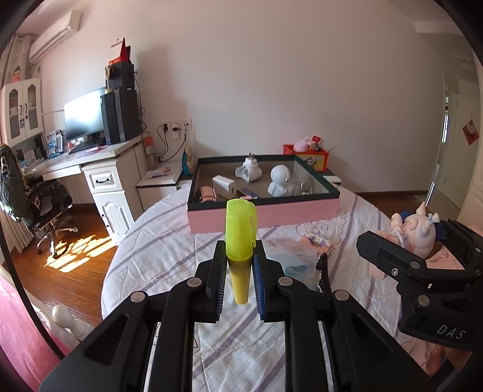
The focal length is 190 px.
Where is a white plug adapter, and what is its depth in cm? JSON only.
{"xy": [249, 170], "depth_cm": 46.0}
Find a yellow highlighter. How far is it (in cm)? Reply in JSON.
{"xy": [240, 238], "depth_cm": 10.0}
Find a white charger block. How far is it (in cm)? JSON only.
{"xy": [224, 187], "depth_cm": 39.1}
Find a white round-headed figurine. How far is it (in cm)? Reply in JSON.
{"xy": [280, 181], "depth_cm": 38.3}
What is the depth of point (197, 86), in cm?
120.0
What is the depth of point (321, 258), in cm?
22.4
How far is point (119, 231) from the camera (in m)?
1.142
